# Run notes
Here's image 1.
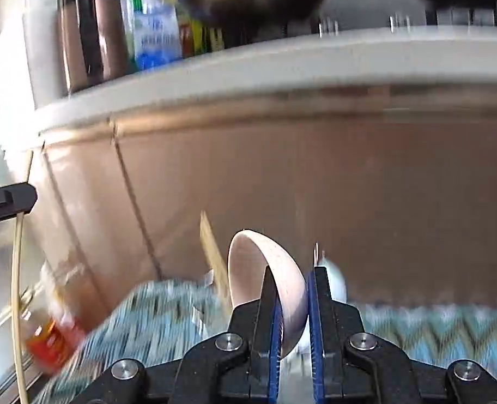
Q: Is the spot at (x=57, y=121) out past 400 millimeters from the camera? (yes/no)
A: Yes
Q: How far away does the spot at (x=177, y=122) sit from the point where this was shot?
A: About 428 millimeters
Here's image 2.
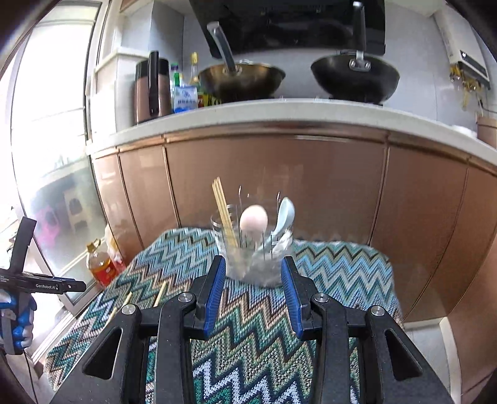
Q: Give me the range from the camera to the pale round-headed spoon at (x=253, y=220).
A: About 300 millimeters
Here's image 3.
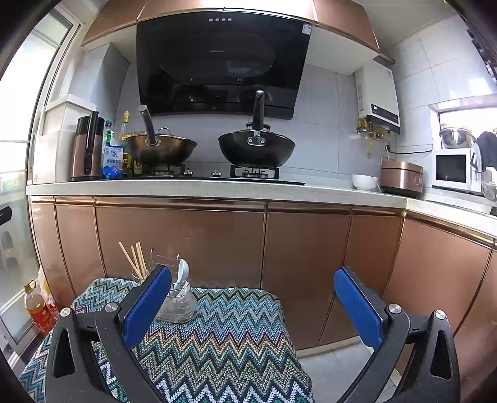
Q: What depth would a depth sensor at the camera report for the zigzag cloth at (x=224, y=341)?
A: About 358 millimeters
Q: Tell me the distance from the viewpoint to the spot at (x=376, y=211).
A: About 608 millimeters
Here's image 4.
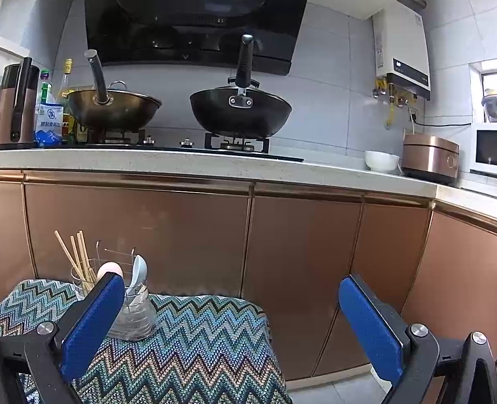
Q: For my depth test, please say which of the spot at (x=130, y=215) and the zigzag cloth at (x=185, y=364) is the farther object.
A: The spot at (x=130, y=215)
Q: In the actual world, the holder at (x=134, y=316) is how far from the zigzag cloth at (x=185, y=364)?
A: About 125 millimeters
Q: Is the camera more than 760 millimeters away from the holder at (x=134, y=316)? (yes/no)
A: No
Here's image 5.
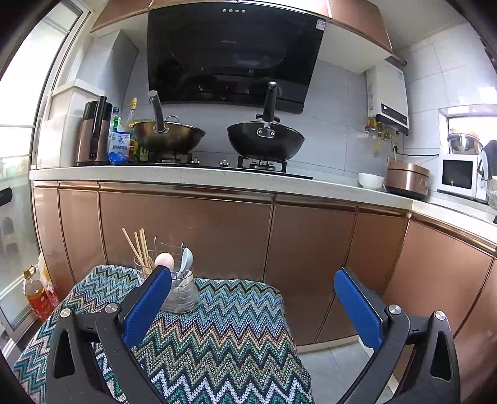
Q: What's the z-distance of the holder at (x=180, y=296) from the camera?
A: About 393 millimeters
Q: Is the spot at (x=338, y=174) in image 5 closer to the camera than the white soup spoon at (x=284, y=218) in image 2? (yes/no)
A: No
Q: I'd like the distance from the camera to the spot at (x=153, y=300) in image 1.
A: About 535 millimeters
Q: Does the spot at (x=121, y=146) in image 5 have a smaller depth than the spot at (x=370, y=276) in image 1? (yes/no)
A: No
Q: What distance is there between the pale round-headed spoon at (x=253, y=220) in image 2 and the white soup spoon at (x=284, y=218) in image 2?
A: About 50 millimeters
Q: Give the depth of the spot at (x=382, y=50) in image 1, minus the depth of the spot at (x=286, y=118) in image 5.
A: -765 millimeters
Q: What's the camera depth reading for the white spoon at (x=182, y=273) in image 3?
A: About 389 millimeters
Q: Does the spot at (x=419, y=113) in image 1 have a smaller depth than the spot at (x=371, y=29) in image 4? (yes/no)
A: Yes
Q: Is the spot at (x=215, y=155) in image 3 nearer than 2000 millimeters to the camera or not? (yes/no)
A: Yes
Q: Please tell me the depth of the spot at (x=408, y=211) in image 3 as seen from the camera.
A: About 610 millimeters
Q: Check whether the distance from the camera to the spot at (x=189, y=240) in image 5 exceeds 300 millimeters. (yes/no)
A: Yes
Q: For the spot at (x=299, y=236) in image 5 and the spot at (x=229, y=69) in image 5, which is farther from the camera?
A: The spot at (x=229, y=69) in image 5
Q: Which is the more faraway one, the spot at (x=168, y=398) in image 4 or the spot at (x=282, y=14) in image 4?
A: The spot at (x=282, y=14) in image 4
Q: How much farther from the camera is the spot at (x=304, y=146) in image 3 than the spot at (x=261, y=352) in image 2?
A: 882 millimeters
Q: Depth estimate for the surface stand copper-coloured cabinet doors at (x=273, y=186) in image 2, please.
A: About 453 millimeters
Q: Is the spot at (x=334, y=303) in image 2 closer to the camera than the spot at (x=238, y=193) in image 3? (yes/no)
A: Yes
